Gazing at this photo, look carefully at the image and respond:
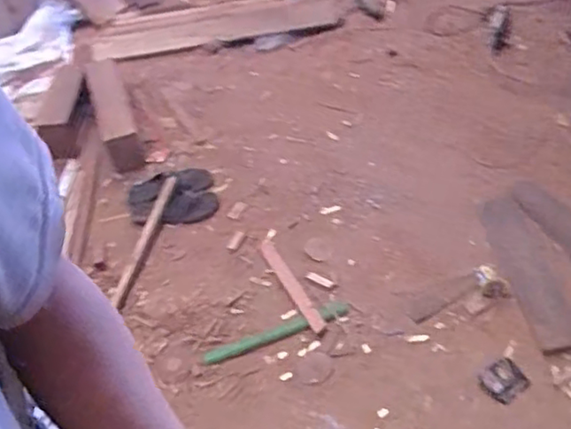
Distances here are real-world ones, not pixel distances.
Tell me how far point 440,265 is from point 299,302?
414 mm

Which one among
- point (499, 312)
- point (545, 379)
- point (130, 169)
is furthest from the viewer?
point (130, 169)

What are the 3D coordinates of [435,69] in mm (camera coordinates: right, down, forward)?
(604, -581, 2526)

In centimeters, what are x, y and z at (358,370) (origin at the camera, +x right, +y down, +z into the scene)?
(18.6, 40.0, 161.6)

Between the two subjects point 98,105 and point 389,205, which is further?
point 98,105

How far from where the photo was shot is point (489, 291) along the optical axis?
1.710 m

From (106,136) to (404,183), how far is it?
3.482ft

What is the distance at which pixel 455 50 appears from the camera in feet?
8.344

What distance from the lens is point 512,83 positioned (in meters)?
2.363

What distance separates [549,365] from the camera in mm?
1515

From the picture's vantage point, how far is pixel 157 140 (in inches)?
93.92

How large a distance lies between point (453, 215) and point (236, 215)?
2.246ft

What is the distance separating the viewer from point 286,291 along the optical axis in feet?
5.898

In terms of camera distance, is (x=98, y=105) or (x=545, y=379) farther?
(x=98, y=105)

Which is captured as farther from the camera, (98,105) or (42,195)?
(98,105)

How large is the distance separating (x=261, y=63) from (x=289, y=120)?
0.359 meters

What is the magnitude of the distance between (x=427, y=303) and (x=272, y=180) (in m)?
0.712

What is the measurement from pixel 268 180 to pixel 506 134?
2.788 ft

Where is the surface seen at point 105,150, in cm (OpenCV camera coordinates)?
(-63.6, -22.7, 227.4)

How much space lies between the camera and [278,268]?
1.863m

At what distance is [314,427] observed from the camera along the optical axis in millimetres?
1515

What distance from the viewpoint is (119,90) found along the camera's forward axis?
8.692ft

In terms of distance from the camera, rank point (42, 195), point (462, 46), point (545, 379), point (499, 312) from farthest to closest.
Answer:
point (462, 46) > point (499, 312) > point (545, 379) > point (42, 195)
